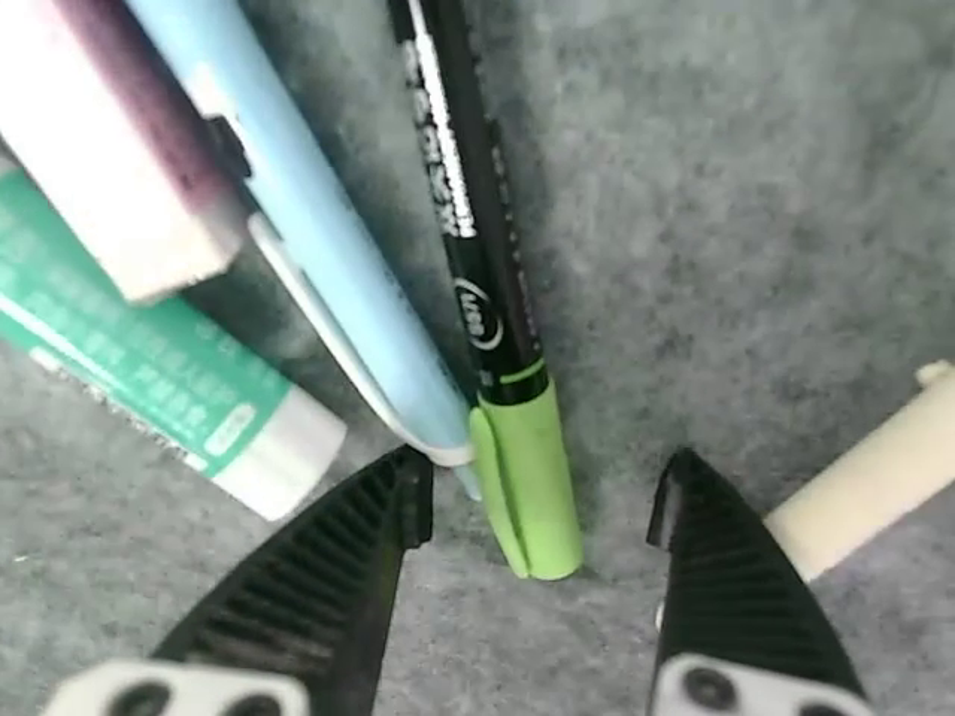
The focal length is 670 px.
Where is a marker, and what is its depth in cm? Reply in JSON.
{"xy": [515, 421], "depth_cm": 10.6}
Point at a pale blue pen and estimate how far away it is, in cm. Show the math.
Position in the image: (326, 257)
Opposite edges: (273, 266), (358, 217)
Apparent size = sqrt((358 - 273)^2 + (266 - 217)^2) = 98 px
Real size: about 1.5 cm
Depth = focal length * real size / apparent size = 670 * 1.5 / 98 = 10.3 cm
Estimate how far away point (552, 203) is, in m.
0.10
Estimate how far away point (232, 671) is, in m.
0.08
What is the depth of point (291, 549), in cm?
9.8
